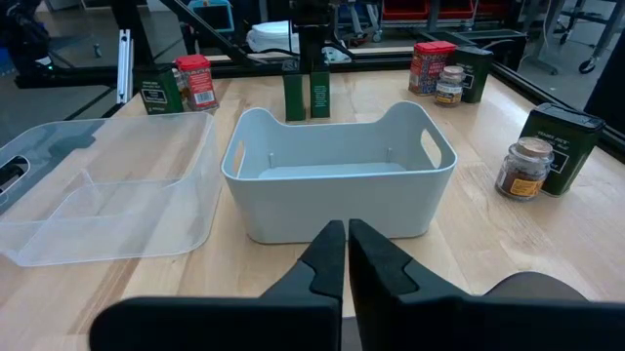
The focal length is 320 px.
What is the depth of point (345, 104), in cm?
54.8
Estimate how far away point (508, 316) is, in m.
0.035
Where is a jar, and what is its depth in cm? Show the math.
Pixel: (523, 172)
Edge pixels: (512, 198), (538, 138)
Apparent size = √((538 − 512)² + (198 − 138)²) = 65 px
Real size ≈ 6.5 cm
Depth = focal length × real size / apparent size = 320 × 6.5 / 65 = 32.0 cm
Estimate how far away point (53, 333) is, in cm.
23.2
